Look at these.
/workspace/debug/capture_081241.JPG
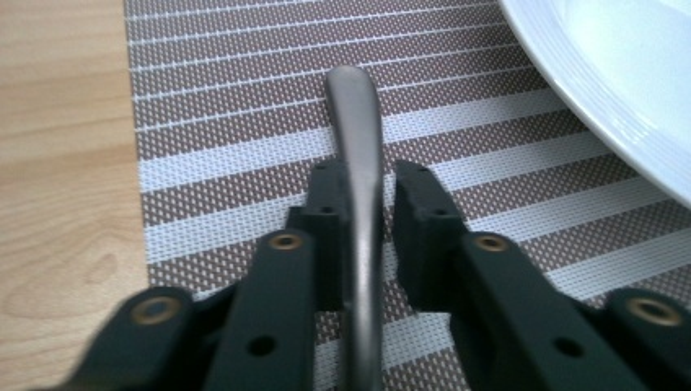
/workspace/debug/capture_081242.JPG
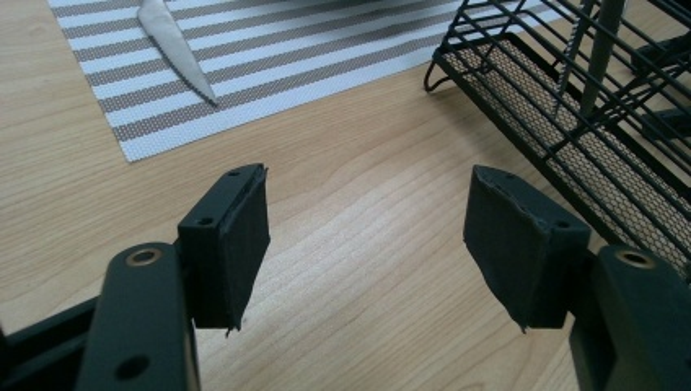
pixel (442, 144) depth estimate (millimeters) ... 229
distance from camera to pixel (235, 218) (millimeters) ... 80
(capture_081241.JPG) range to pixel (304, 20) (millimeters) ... 145
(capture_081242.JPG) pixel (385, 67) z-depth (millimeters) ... 260
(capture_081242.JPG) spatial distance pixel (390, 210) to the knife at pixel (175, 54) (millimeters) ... 167
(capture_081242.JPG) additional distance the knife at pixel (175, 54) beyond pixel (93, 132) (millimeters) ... 39
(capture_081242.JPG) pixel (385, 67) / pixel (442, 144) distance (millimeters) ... 76
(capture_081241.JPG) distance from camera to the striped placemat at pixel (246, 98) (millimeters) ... 127
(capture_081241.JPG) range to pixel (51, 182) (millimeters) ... 108
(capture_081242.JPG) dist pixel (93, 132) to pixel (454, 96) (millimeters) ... 227
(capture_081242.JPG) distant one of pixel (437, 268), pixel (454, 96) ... pixel (454, 96)
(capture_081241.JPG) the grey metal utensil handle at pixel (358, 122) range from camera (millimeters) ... 110
